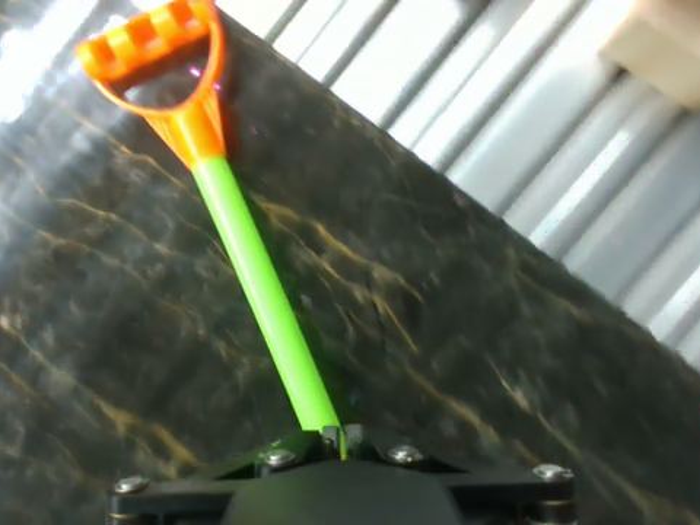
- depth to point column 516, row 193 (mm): 364
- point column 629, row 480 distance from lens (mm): 365
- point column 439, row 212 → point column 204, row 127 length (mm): 136
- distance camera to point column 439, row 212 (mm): 366
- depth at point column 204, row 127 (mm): 354
